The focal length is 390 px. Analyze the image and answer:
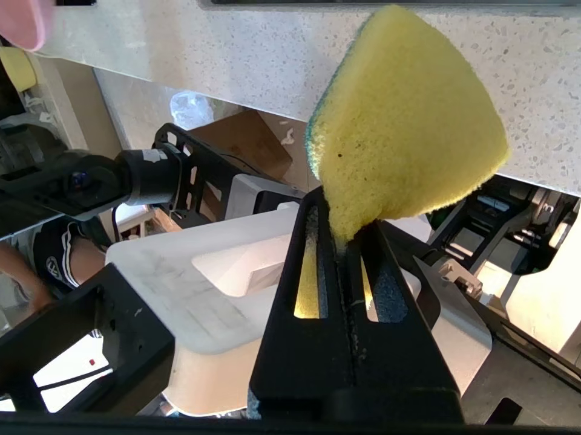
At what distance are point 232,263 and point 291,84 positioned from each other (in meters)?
0.18

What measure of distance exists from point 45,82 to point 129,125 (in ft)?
6.95

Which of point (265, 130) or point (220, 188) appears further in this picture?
point (265, 130)

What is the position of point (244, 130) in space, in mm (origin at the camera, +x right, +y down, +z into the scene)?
(-211, -401, 1788)

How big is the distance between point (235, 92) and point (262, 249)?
18.4 centimetres

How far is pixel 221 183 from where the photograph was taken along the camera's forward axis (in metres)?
0.57

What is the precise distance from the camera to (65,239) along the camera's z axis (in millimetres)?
1277

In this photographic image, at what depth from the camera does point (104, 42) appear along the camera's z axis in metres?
0.65

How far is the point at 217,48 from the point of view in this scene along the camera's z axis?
1.411 feet

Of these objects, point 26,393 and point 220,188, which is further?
point 220,188

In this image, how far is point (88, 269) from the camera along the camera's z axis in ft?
4.05

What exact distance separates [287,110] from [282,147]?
1.47 meters

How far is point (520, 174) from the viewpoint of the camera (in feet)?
0.81

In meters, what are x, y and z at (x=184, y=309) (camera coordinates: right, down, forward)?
(-0.071, 0.062, 0.262)

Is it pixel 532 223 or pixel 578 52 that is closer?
pixel 578 52

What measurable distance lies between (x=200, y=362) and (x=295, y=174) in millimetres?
1633

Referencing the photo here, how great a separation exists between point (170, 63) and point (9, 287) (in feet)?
3.86

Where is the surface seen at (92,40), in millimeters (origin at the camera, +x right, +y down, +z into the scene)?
(-345, -310, 680)

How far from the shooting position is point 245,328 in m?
0.26

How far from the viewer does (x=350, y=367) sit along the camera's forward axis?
0.257 feet

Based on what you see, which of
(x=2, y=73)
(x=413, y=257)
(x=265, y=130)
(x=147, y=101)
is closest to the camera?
(x=413, y=257)

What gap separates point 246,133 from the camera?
1.78 meters

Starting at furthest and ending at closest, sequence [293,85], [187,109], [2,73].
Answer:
[187,109] > [2,73] > [293,85]
